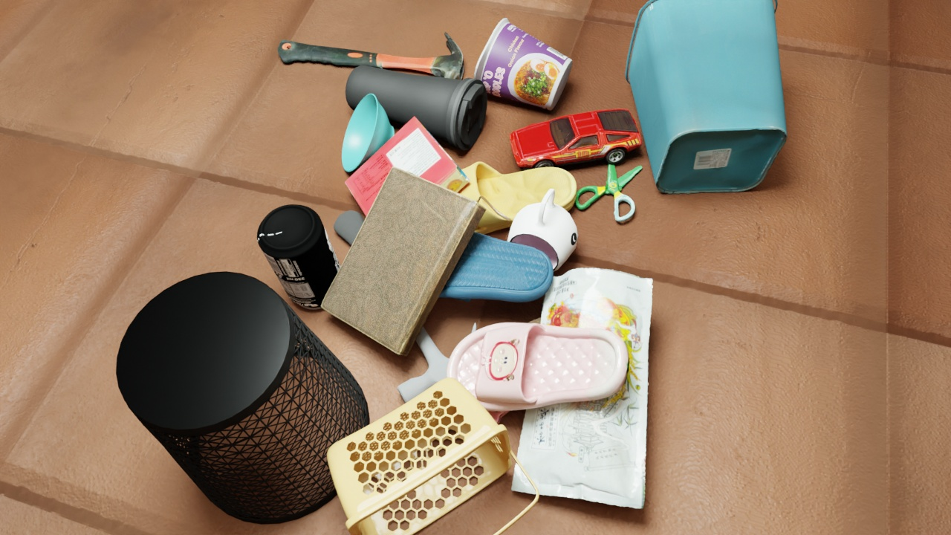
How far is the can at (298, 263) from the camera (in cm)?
88.0
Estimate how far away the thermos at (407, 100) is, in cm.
105.7
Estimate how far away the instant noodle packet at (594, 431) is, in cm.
79.4
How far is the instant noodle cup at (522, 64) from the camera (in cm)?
106.7
